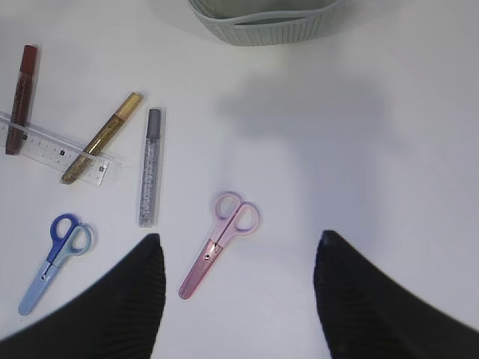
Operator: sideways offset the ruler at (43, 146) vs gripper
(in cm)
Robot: 21.5 left
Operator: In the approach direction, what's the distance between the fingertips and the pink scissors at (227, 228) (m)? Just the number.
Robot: 0.226
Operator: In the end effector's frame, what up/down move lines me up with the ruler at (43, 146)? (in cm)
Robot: 8.1 down
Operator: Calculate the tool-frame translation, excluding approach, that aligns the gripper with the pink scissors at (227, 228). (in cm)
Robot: 0.7 left / 14.8 down
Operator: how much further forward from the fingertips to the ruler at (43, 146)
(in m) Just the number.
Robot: 0.299
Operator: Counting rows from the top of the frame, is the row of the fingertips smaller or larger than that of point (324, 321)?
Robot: smaller
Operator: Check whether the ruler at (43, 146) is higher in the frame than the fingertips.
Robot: yes
